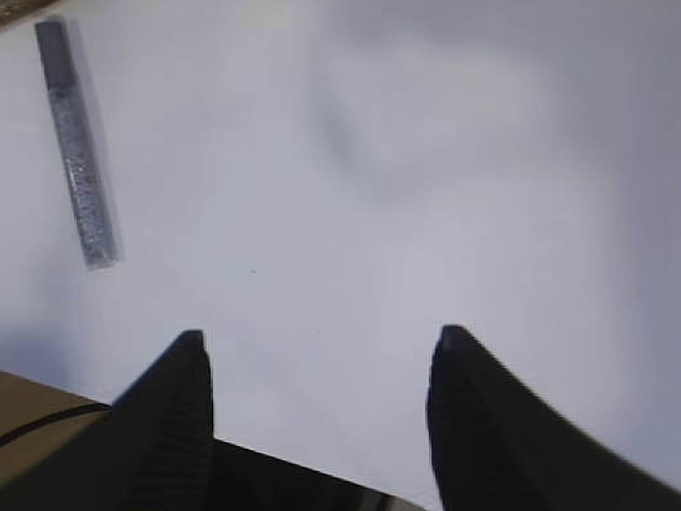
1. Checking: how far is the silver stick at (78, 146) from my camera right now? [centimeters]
33.0 centimeters
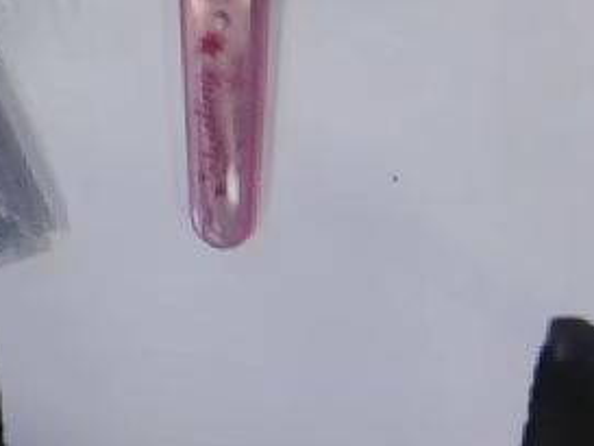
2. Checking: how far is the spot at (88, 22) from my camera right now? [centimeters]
21.4 centimeters
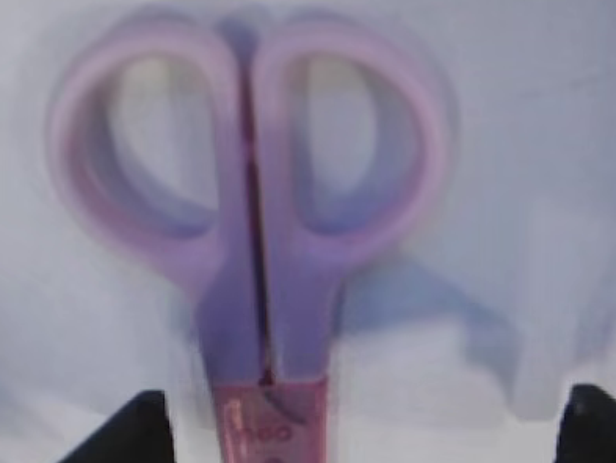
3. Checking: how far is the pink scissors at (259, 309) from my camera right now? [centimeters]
11.6 centimeters
